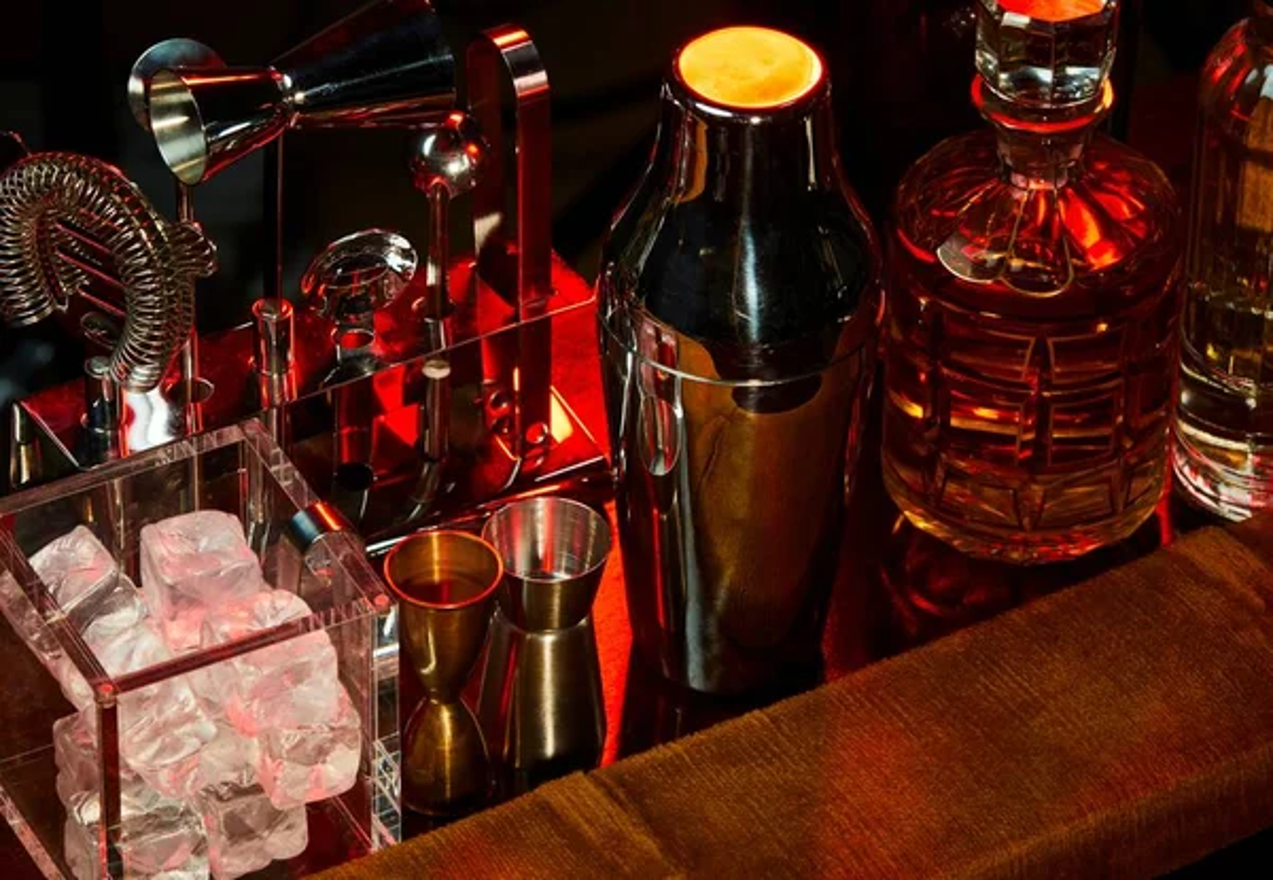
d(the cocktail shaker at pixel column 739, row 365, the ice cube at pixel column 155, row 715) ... 0.22 m.
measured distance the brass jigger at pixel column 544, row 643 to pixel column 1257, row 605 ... 0.25 m.
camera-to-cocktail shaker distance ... 1.38 m.
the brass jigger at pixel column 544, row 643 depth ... 1.40 m.
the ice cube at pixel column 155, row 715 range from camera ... 1.33 m.
